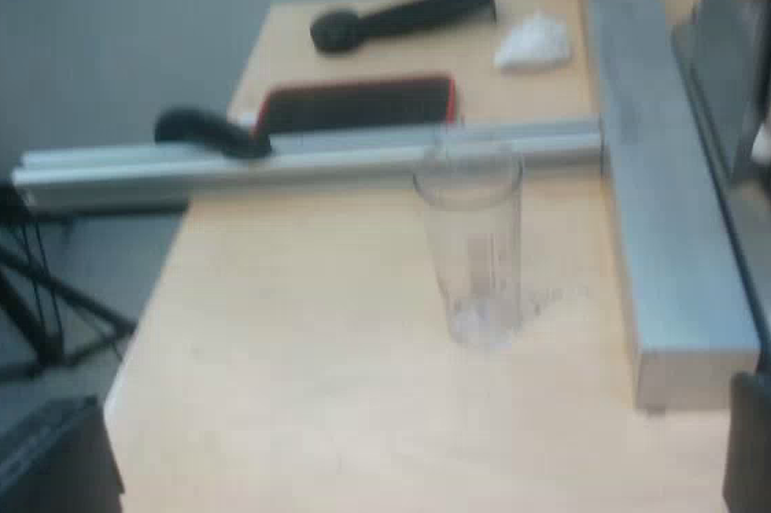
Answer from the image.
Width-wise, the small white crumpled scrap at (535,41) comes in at 5 cm.
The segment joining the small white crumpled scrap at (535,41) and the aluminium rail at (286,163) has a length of 22 cm.
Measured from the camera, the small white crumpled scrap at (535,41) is 64 cm away.
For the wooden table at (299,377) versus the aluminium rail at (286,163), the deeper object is the aluminium rail.
